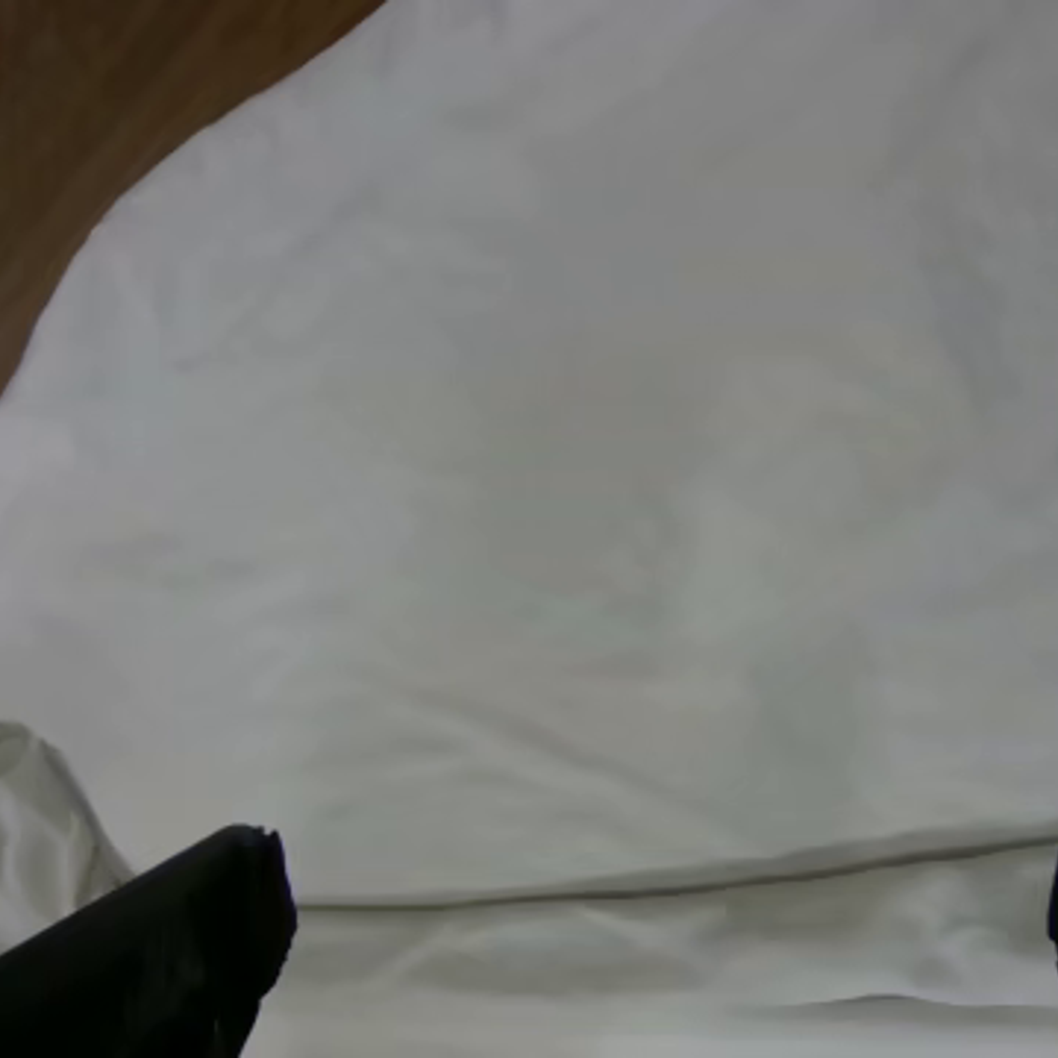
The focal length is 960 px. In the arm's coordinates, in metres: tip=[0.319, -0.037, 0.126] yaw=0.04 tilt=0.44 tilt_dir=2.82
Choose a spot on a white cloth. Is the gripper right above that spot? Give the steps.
White cloth: pixel (715, 456)
Spot straight below the gripper: (919, 530)
Error right in the picture ≈ -0.050 m
Error up in the picture ≈ 0.012 m
Picture right, in the arm's axes = (cos(yaw), sin(yaw)) = (cos(0.04), sin(0.04)) = (0.999, 0.040)
Picture up, in the arm's axes = (-sin(yaw), cos(yaw)) = (-0.040, 0.999)
Move = error right · picture right + error up · picture up = -0.050 · (0.999, 0.040) + 0.012 · (-0.040, 0.999) = (-0.050, 0.010) m
Goal = tip + move = (0.319, -0.037) + (-0.050, 0.010) = (0.269, -0.027) m
Distance to move = √((-0.050)² + 0.010²) = 0.051 m
Lined up (within 0.02 m)? 0.051 ≥ 0.02, so no
